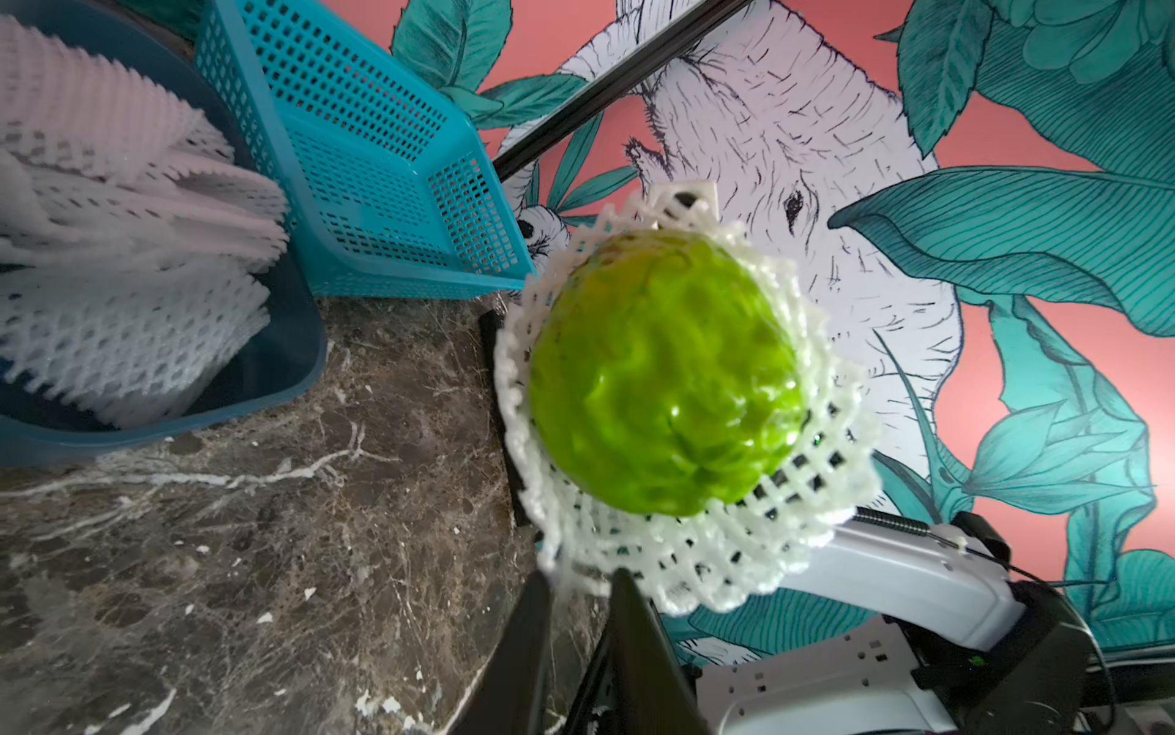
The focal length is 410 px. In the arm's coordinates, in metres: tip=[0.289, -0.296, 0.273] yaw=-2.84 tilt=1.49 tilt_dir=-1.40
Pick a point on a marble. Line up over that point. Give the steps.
Marble: pixel (271, 572)
Spot straight below the gripper: below the picture
Gap right in the picture: about 0.034 m
Gap up in the picture: about 0.092 m
Picture right, in the arm's axes = (cos(yaw), sin(yaw)) = (cos(-2.84), sin(-2.84)) = (-0.955, -0.297)
Picture up, in the arm's axes = (-sin(yaw), cos(yaw)) = (0.297, -0.955)
Move = gap right * picture right + gap up * picture up = 0.034 * (-0.955, -0.297) + 0.092 * (0.297, -0.955) = (-0.005, -0.098) m
New position = tip + move = (0.289, -0.296) + (-0.005, -0.098) = (0.284, -0.394) m
Length of the move = sqrt((-0.005)^2 + (-0.098)^2) = 0.098 m
Lined up to begin with (within 0.02 m)? 0.098 >= 0.02, so no
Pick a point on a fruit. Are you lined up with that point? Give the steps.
Fruit: pixel (667, 399)
Spot straight below the gripper: below the picture
Gap right in the picture: about -0.023 m
Gap up in the picture: about 0.019 m
Picture right, in the arm's axes = (cos(yaw), sin(yaw)) = (cos(-2.84), sin(-2.84)) = (-0.955, -0.297)
Picture up, in the arm's axes = (-sin(yaw), cos(yaw)) = (0.297, -0.955)
Move = gap right * picture right + gap up * picture up = -0.023 * (-0.955, -0.297) + 0.019 * (0.297, -0.955) = (0.028, -0.011) m
New position = tip + move = (0.289, -0.296) + (0.028, -0.011) = (0.317, -0.307) m
Length of the move = sqrt(0.028^2 + (-0.011)^2) = 0.030 m
Lined up (within 0.02 m)? 0.030 >= 0.02, so no
